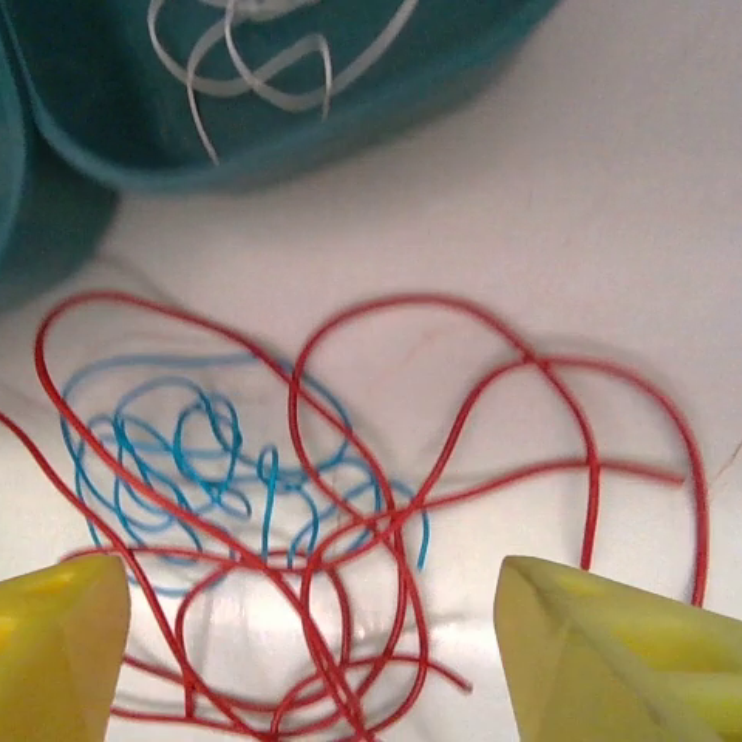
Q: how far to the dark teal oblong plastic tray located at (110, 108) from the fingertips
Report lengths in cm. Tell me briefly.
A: Close to 17.8 cm.
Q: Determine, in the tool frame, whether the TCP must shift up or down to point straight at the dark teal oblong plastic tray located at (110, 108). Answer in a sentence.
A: The gripper should go up.
